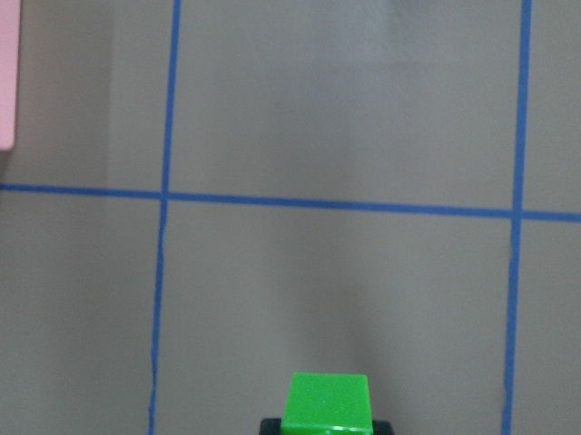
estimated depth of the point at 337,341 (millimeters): 474
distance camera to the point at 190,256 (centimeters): 51
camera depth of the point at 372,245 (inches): 19
